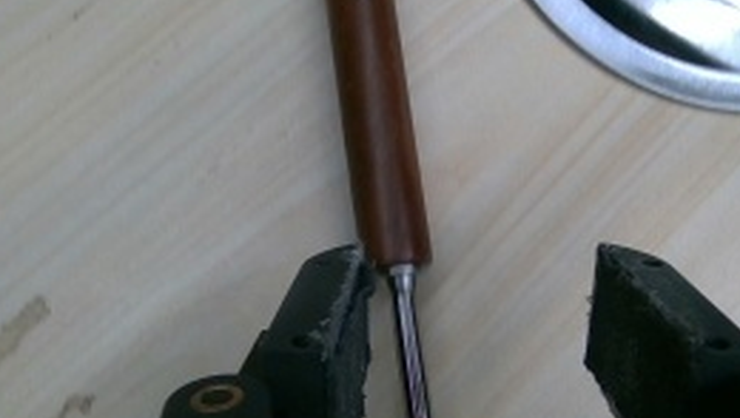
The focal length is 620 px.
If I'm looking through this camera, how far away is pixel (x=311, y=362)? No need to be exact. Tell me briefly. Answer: The range from the camera to pixel (x=311, y=362) is 3 inches.
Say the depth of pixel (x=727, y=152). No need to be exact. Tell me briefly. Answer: Measured from the camera, pixel (x=727, y=152) is 6 inches away.
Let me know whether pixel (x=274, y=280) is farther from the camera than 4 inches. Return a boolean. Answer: True
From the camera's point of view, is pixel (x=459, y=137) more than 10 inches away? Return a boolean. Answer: False
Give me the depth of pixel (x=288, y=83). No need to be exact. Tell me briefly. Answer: The z-distance from the camera to pixel (x=288, y=83) is 7 inches.
